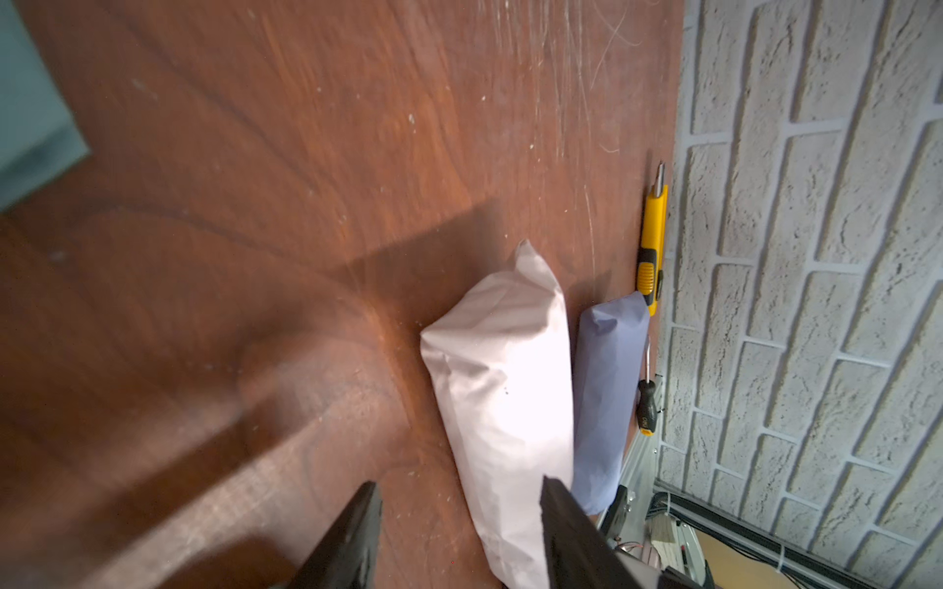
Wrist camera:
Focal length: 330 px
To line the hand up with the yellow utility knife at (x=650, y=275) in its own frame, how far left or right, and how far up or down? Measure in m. right: 0.195 / down: 0.044
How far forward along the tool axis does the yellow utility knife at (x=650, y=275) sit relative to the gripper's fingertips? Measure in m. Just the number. 0.261
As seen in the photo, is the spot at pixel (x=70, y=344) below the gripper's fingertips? no
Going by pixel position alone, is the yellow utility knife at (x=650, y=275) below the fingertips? no
